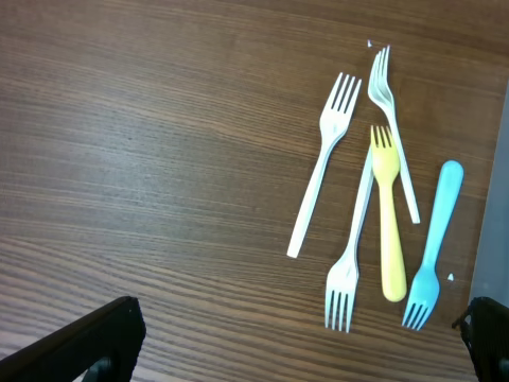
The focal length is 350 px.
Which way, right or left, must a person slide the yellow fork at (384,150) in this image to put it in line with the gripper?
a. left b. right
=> a
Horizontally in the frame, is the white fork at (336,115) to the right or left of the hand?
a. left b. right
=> b
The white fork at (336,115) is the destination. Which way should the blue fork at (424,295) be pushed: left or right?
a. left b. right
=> a
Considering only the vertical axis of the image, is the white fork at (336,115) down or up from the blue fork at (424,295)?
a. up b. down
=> a
